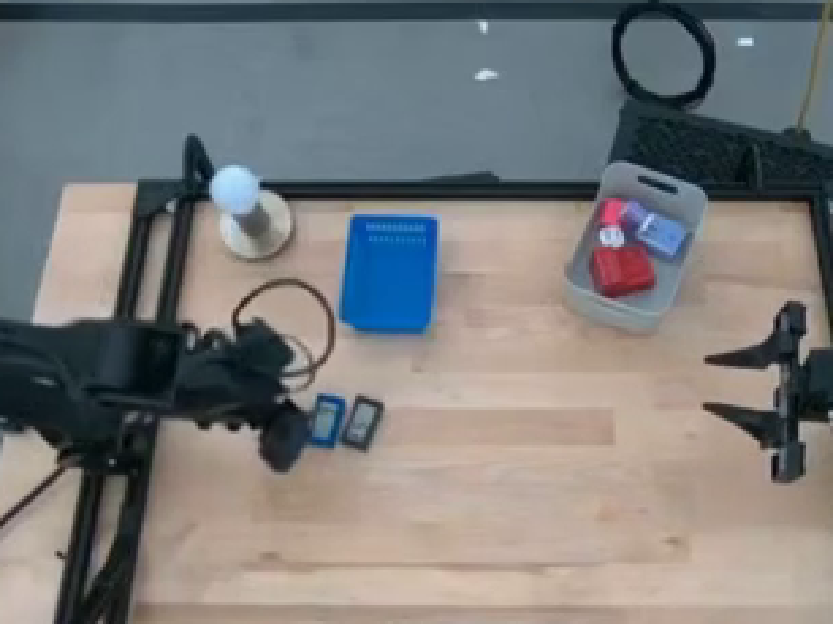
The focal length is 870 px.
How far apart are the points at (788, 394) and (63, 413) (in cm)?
74.6
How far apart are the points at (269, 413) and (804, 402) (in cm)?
53.9
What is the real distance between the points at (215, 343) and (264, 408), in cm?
9.5
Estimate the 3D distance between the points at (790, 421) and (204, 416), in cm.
58.2
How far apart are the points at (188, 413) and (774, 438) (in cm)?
56.6
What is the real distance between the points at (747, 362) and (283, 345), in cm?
47.5
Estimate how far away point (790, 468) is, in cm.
83.0
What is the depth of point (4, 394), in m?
0.854
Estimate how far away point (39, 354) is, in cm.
73.9
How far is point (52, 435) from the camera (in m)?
0.897
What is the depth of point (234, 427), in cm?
89.1
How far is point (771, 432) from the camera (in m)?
0.849
